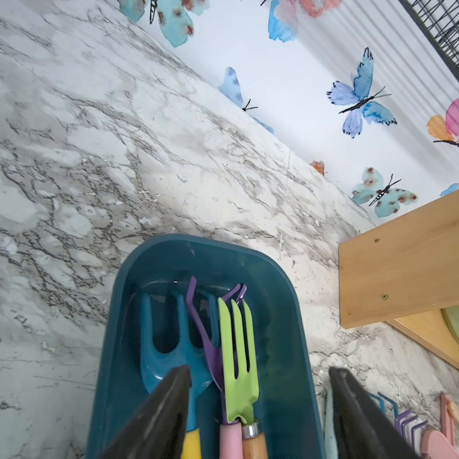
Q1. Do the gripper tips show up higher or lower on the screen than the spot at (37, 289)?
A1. lower

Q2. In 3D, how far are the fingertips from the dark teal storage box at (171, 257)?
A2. 15.7cm

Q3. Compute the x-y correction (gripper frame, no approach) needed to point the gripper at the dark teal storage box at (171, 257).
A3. left by 7.6cm; down by 3.3cm

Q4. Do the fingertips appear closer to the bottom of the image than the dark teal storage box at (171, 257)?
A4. yes

